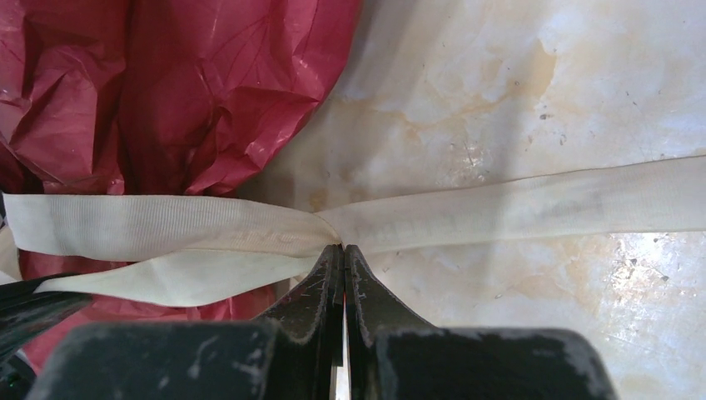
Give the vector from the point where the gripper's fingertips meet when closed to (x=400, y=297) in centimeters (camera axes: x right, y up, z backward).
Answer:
(2.7, -2.6, -2.7)

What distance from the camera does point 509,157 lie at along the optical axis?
14.5 centimetres

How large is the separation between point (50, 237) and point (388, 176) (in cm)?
14.2

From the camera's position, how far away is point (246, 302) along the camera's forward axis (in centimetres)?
16.3

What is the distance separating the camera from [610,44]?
0.125m

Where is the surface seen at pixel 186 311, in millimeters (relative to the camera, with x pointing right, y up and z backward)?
(-76, -49, -163)

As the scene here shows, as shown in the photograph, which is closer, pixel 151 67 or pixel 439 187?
pixel 151 67

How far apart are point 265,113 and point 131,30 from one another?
0.179 feet

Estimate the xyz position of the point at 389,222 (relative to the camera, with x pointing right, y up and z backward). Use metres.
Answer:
(0.017, -0.009, -0.170)

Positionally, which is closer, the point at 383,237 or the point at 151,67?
the point at 151,67

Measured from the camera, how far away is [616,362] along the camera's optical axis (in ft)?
0.449

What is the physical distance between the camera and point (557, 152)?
5.38 inches

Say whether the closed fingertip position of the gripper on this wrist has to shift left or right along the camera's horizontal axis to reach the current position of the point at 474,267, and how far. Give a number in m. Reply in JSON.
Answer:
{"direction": "right", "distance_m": 0.057}

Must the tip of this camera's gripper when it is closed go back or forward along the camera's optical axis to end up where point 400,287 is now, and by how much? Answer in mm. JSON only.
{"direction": "forward", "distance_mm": 26}

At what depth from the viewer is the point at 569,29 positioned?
0.130 meters

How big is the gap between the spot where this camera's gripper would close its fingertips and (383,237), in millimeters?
30

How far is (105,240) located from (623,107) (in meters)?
0.199

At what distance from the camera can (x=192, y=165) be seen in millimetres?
154

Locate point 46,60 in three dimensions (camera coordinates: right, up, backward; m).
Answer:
(-0.093, 0.043, -0.108)

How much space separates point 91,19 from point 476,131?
0.142 meters

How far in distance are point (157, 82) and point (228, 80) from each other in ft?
0.086

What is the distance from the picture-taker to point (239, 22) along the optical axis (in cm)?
13.5

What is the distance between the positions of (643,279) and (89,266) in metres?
0.217

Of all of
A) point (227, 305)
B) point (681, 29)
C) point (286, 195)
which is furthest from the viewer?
point (286, 195)

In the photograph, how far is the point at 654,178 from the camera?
12.4 cm

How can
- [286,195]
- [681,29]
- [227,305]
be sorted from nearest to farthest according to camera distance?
[681,29] < [227,305] < [286,195]
